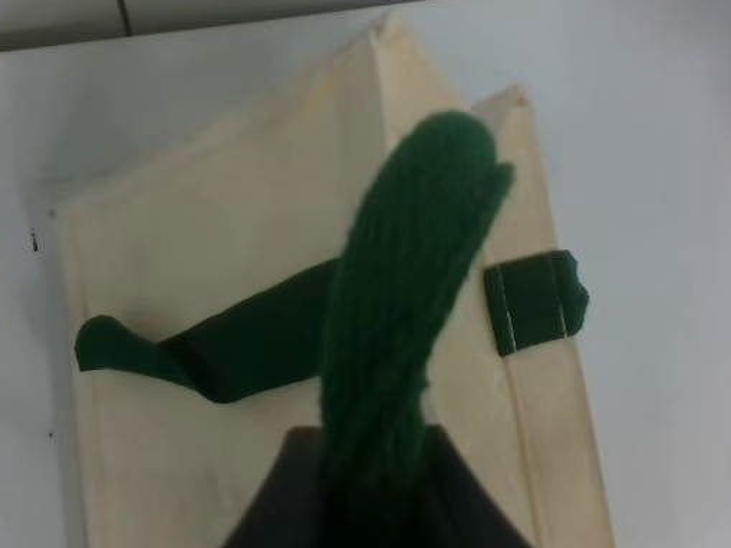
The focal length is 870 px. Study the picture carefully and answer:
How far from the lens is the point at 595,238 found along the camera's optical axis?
502mm

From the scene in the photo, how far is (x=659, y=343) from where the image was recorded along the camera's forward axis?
0.496m

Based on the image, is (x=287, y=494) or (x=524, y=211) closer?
(x=287, y=494)

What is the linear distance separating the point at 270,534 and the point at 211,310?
349 mm

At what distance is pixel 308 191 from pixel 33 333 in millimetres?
159

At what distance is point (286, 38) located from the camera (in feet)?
1.627

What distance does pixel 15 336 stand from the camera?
44.3 cm

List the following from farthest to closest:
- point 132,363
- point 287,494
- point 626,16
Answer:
point 626,16, point 132,363, point 287,494

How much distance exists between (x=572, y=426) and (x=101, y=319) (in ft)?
0.819

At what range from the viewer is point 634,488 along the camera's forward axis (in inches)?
18.84

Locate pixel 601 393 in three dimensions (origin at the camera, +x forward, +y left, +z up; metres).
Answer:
(0.486, -0.130, -0.066)

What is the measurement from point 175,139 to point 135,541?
0.210 m

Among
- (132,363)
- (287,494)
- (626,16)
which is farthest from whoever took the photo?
(626,16)

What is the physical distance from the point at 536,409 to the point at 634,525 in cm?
8.7

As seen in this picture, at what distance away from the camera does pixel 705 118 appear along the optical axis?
52.7 centimetres

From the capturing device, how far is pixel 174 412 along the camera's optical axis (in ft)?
1.424

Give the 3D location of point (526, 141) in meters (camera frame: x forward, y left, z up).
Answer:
(0.493, -0.090, 0.074)

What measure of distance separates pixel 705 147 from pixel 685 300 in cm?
9.4

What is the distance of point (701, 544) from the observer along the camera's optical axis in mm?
479

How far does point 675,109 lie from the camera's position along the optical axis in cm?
52.5

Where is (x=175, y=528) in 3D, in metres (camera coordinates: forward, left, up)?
(0.424, 0.092, -0.124)

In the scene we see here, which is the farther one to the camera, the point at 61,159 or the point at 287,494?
the point at 61,159

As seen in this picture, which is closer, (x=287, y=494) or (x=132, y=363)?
(x=287, y=494)
